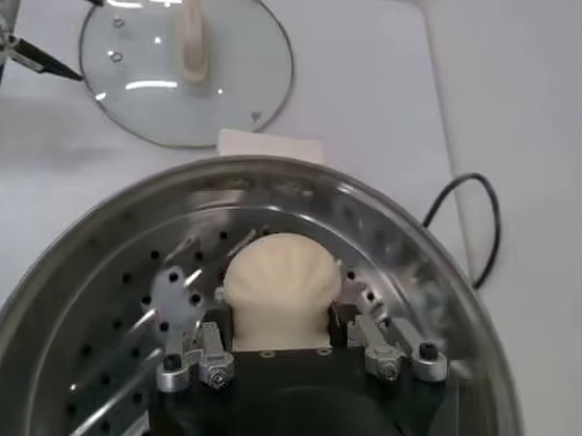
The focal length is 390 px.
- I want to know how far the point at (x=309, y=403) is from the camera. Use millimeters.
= 134
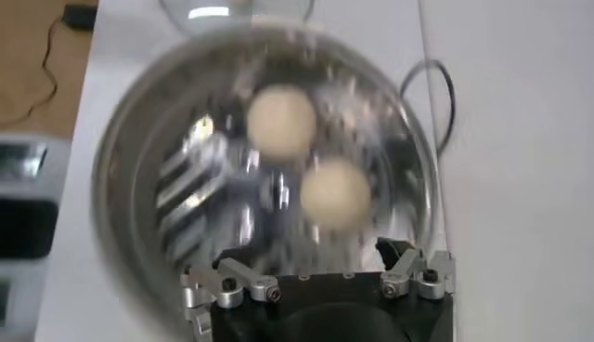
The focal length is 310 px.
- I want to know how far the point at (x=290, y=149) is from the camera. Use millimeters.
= 325
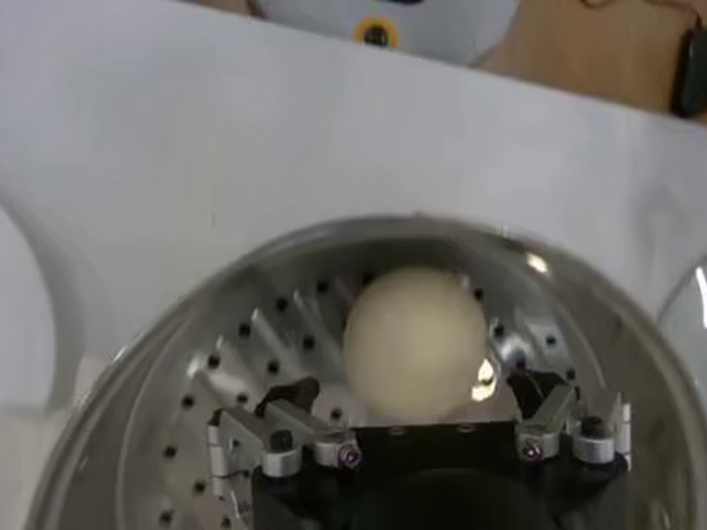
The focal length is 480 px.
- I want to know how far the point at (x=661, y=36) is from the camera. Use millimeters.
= 1153
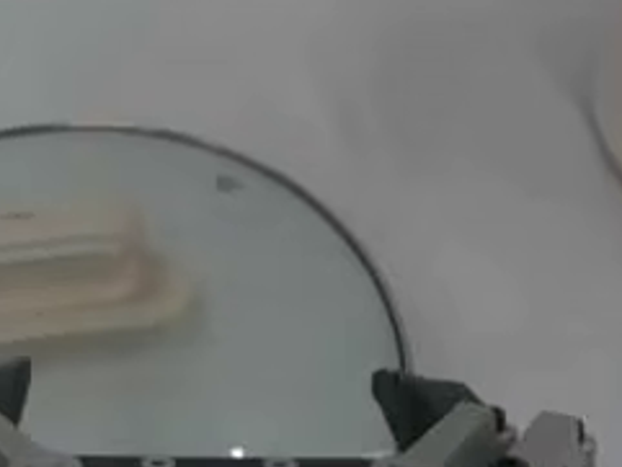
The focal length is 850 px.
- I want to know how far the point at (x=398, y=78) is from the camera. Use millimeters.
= 495
